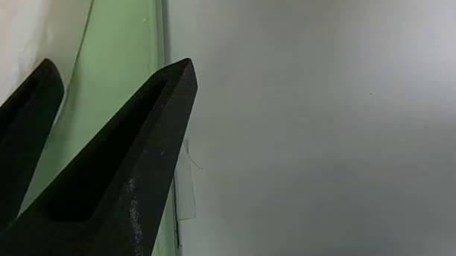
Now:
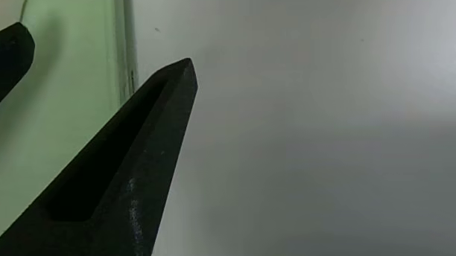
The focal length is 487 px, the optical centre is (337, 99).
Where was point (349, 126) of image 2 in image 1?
[368, 165]
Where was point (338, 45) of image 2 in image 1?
[357, 94]
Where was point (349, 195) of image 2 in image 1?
[368, 227]
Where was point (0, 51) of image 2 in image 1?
moved
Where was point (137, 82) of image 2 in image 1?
hidden
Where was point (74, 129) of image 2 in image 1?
hidden
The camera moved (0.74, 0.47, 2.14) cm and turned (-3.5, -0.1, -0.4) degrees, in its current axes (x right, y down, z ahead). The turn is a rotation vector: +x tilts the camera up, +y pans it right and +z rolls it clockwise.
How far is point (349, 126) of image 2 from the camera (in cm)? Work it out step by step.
In image 1: (368, 165)
Lens distortion: small
Without the rotation = (368, 165) rotated by (3.5, 0.1, 0.4) degrees = (368, 135)
Disparity in x = 368 - 349 = 19 px
Pixels from centre = 368 - 337 = 31 px
Depth = (focal length * move right - pixels from centre * move ahead) / disparity = (487 * 0.74 - 31 * 2.14) / 19 = (360.38 - 66.34) / 19 = 294.04 / 19 = 15.5 cm
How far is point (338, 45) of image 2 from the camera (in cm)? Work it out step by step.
In image 1: (357, 94)
Lens distortion: small
Without the rotation = (357, 94) rotated by (3.5, 0.1, 0.4) degrees = (358, 64)
Disparity in x = 358 - 338 = 20 px
Pixels from centre = 358 - 337 = 21 px
Depth = (focal length * move right - pixels from centre * move ahead) / disparity = (487 * 0.74 - 21 * 2.14) / 20 = (360.38 - 44.94) / 20 = 315.44 / 20 = 15.8 cm
